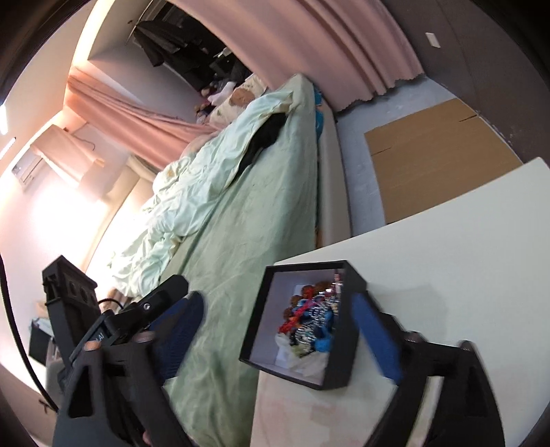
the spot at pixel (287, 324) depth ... 20.1 centimeters.
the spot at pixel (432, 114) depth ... 75.4 centimeters.
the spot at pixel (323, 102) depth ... 113.4 centimeters.
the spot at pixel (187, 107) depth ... 180.1 centimeters.
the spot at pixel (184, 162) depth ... 125.0 centimeters.
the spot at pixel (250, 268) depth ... 37.1 centimeters.
